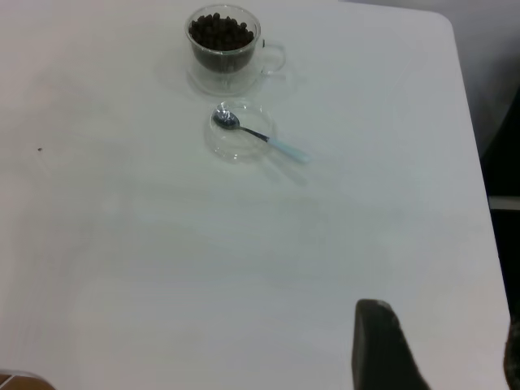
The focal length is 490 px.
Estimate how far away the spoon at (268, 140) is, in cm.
59.5
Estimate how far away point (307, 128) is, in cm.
59.9
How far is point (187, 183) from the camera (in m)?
0.55
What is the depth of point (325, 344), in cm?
46.3
